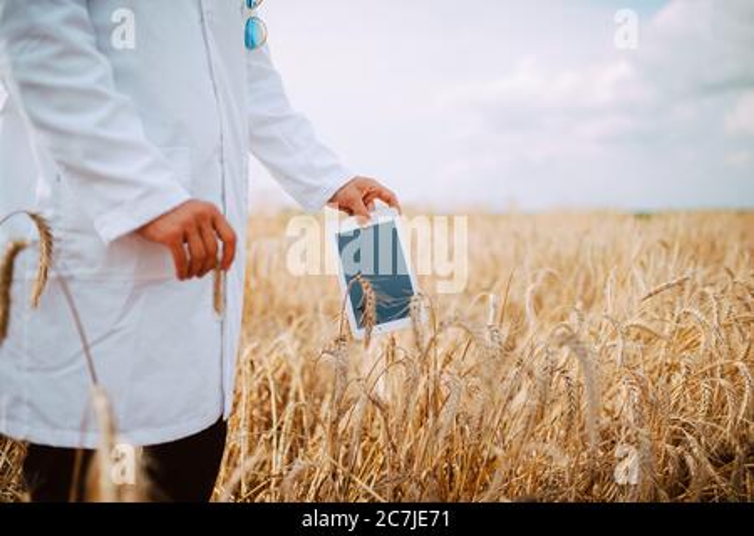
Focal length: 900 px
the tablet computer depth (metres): 1.47
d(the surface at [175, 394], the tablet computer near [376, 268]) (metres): 0.40
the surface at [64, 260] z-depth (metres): 1.21
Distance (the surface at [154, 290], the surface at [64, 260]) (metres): 0.12
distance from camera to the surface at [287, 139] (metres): 1.54
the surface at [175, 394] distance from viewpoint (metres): 1.25
